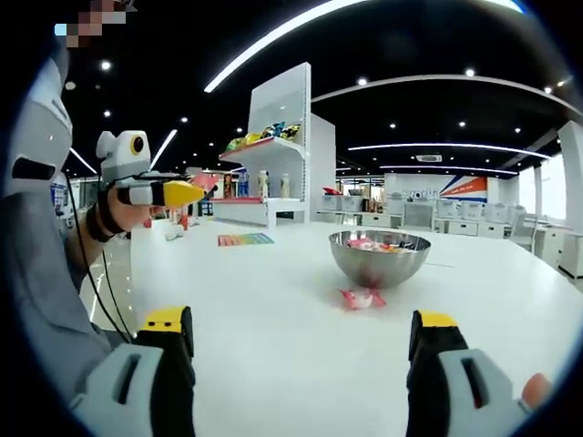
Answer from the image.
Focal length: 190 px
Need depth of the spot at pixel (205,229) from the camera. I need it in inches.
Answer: Maybe 38.1 inches.
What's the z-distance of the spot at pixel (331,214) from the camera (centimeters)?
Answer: 329.5 centimeters from the camera.
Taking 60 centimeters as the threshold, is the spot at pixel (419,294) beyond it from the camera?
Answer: no
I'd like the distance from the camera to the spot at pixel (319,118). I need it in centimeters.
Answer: It's about 332.6 centimeters away.
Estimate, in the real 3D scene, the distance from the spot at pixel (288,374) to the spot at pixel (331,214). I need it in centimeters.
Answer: Around 321.3 centimeters.
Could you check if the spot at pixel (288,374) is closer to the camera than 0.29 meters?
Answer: yes
